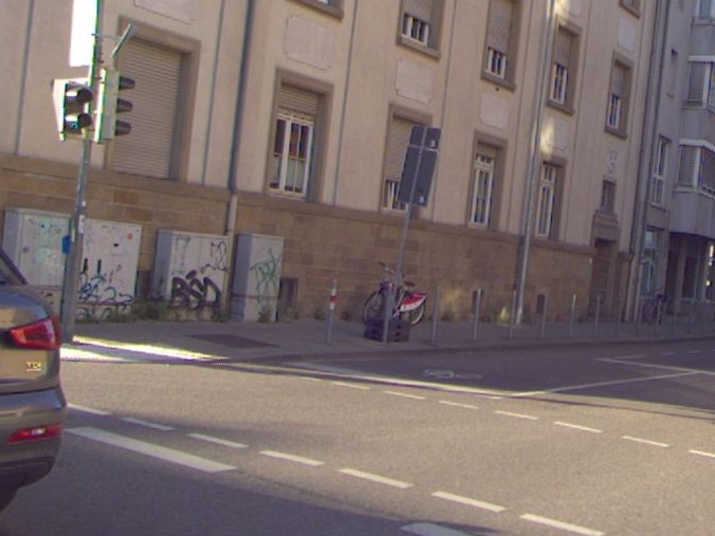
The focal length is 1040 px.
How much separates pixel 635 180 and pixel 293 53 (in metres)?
15.9

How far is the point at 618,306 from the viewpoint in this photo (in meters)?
30.5

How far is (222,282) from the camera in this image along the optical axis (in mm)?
16794

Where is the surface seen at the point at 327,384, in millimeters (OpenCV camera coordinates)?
(-316, 1269, 11950)

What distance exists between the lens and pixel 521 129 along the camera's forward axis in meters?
24.8

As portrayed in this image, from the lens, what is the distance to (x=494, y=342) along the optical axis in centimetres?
2020

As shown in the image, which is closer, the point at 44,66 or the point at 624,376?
the point at 44,66

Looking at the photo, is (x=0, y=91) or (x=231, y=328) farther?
(x=231, y=328)

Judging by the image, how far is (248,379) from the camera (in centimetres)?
1177

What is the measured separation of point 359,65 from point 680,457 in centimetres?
1200

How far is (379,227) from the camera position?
806 inches

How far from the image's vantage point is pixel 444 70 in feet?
72.2

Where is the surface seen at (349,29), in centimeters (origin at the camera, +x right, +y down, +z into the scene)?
(-10, -422, 1935)

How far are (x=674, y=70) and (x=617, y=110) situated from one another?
384 centimetres

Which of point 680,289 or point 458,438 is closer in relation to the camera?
point 458,438

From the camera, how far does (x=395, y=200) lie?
21.6m

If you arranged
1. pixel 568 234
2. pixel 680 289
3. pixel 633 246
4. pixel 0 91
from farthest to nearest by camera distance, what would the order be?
pixel 680 289 → pixel 633 246 → pixel 568 234 → pixel 0 91

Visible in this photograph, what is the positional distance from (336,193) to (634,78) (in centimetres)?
1443

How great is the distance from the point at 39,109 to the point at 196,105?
2.85 m

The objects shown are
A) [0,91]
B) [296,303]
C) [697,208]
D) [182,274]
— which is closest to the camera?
[0,91]

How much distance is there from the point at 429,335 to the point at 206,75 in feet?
20.4

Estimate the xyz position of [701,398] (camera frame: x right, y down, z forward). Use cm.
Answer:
(482, 175, 1416)

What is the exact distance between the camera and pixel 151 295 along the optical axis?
16080mm
